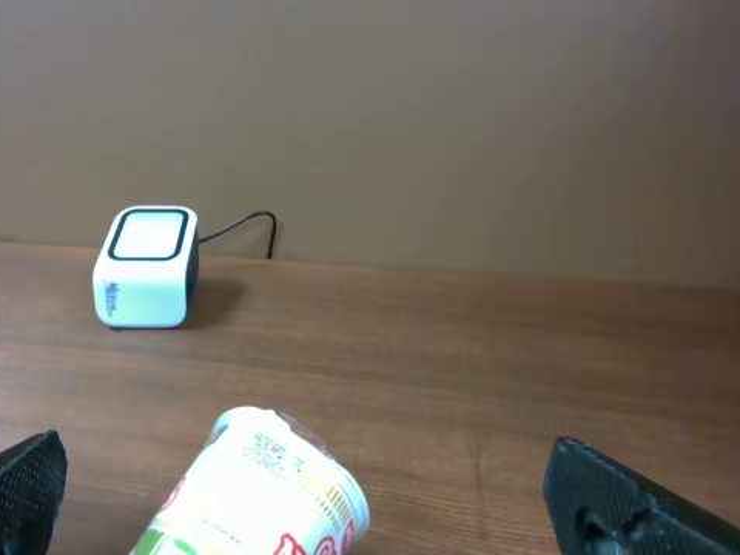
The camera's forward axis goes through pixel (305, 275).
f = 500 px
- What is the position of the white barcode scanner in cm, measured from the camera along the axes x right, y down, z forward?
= -15.2, -0.8, 48.1
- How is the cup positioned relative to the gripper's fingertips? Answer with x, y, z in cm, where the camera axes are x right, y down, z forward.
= -1.6, 6.2, 12.2
